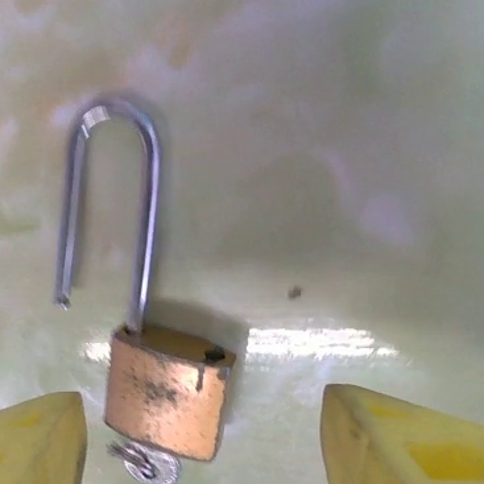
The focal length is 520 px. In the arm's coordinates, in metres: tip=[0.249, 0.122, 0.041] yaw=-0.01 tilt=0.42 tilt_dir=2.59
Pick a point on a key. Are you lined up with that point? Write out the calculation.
Key: at (148, 464)
Going straight down, the gripper lands at: (250, 334)
Gap right in the image ≈ -0.028 m
Gap up in the image ≈ -0.040 m
Image right, in the arm's axes = (cos(yaw), sin(yaw)) = (cos(-0.01), sin(-0.01)) = (1.000, -0.010)
Image up, in the arm's axes = (-sin(yaw), cos(yaw)) = (0.010, 1.000)
Move = gap right × image right + gap up × image up = -0.028 × (1.000, -0.010) + (-0.040) × (0.010, 1.000) = (-0.028, -0.040) m
New position = tip + move = (0.249, 0.122) + (-0.028, -0.040) = (0.221, 0.082) m
Length of the move = √((-0.028)² + (-0.040)²) = 0.049 m
Lined up (within 0.02 m)? 0.049 ≥ 0.02, so no
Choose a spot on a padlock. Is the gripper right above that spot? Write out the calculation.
Padlock: at (168, 389)
Going straight down, the gripper lands at: (250, 334)
Gap right in the image ≈ -0.016 m
Gap up in the image ≈ -0.010 m
Image right, in the arm's axes = (cos(yaw), sin(yaw)) = (cos(-0.01), sin(-0.01)) = (1.000, -0.010)
Image up, in the arm's axes = (-sin(yaw), cos(yaw)) = (0.010, 1.000)
Move = gap right × image right + gap up × image up = -0.016 × (1.000, -0.010) + (-0.010) × (0.010, 1.000) = (-0.016, -0.010) m
New position = tip + move = (0.249, 0.122) + (-0.016, -0.010) = (0.233, 0.112) m
Length of the move = √((-0.016)² + (-0.010)²) = 0.019 m
Lined up (within 0.02 m)? 0.019 < 0.02, so yes
